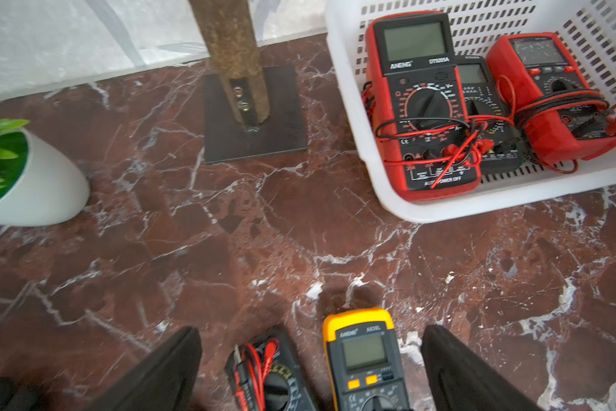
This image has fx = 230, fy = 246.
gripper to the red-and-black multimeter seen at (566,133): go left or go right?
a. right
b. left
a. right
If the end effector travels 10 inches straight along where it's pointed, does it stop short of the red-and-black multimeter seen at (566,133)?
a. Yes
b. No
b. No
